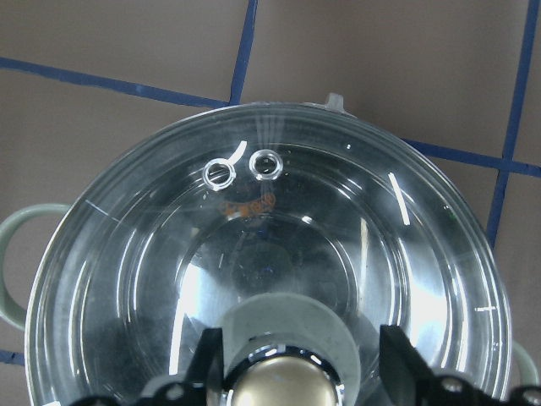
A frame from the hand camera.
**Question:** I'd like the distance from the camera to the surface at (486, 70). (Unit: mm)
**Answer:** Approximately 337 mm.

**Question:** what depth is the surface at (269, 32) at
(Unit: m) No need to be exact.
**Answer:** Looks like 0.33 m.

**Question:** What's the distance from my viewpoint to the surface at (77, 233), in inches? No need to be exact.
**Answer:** I'd estimate 7 in.

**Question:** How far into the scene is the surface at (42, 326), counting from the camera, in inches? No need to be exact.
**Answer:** I'd estimate 7 in.

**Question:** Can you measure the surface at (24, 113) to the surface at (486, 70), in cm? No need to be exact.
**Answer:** Around 39 cm, point to point.

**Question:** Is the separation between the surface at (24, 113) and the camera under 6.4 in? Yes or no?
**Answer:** No.

